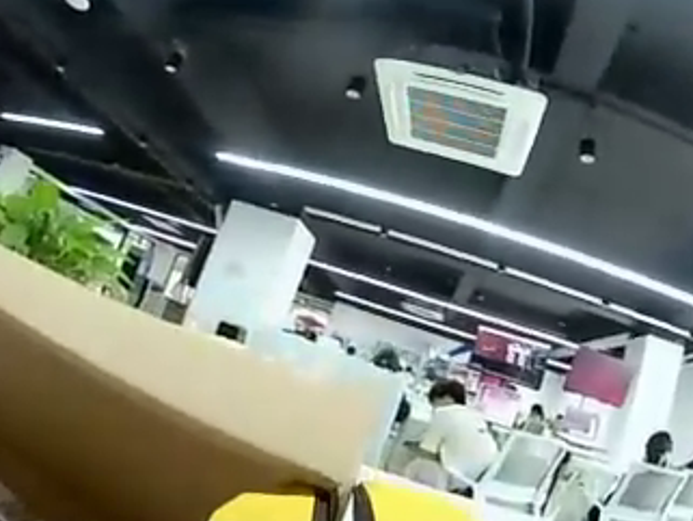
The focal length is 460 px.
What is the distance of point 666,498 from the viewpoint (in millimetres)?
2006

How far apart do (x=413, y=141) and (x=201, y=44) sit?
1630 millimetres

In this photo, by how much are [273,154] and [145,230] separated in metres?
2.063

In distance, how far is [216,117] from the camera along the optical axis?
377.1 centimetres

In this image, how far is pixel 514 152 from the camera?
8.583 feet

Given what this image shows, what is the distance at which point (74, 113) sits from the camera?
13.928ft

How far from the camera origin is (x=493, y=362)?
3.304m

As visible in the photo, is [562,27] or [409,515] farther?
[562,27]

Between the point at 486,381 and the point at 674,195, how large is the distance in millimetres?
2057

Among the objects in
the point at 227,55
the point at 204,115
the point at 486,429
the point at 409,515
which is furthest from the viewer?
the point at 204,115

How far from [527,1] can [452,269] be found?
11.363 feet

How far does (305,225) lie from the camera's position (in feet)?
17.386

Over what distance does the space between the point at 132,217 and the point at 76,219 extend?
4.792 m

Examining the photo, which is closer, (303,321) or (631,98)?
(631,98)

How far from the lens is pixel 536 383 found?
3.204m

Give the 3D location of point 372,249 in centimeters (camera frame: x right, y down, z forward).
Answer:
(29.2, -12.1, 509.3)

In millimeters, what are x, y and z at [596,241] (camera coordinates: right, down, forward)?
(2299, -193, 3722)

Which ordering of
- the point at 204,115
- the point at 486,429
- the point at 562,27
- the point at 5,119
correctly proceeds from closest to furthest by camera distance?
the point at 562,27
the point at 486,429
the point at 204,115
the point at 5,119

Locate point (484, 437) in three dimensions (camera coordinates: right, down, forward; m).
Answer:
(0.766, 0.960, 2.277)

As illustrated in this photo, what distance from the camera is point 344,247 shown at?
5.126 meters

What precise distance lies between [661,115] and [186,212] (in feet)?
15.566

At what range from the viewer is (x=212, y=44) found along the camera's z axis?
9.248ft

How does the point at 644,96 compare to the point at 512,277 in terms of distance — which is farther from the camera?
the point at 512,277
